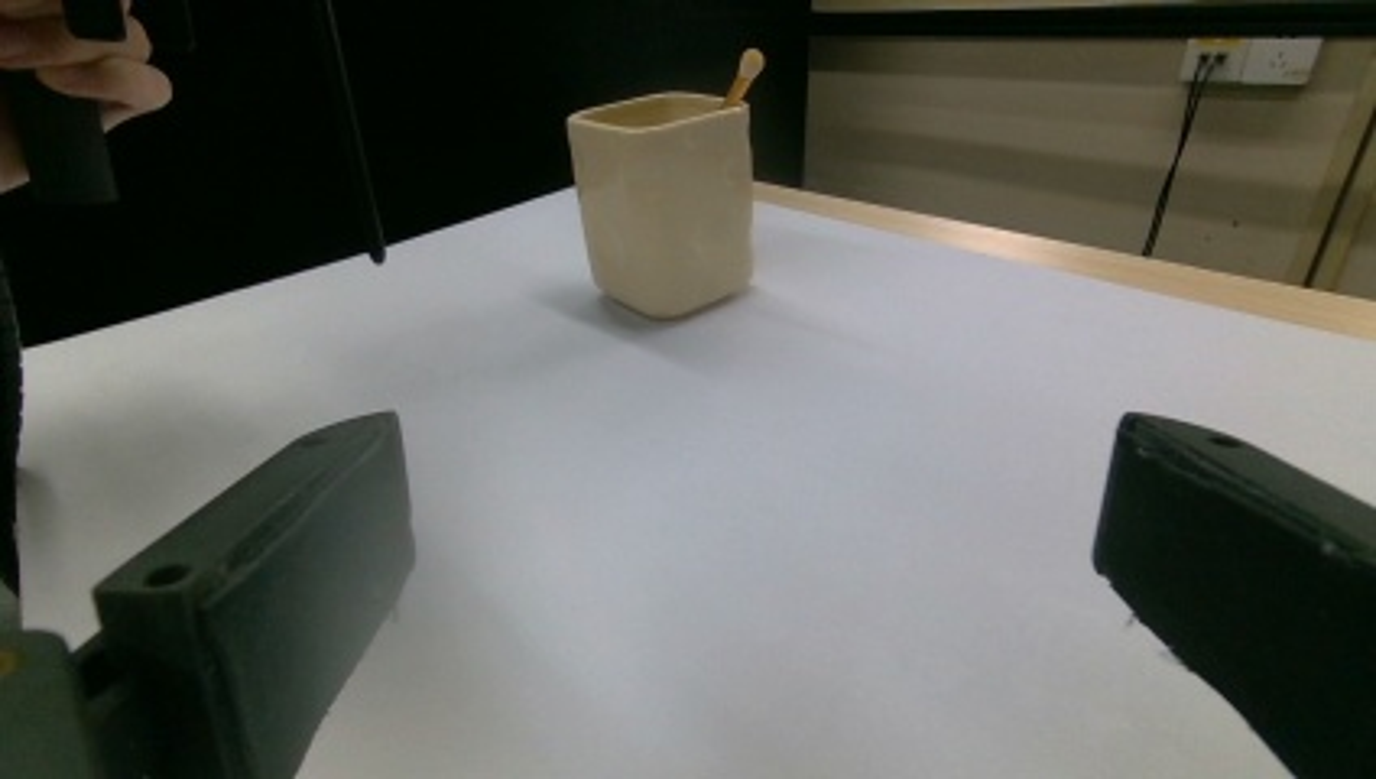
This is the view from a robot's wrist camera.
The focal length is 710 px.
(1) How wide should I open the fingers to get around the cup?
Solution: 97 millimetres.
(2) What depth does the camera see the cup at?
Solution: 370 millimetres.
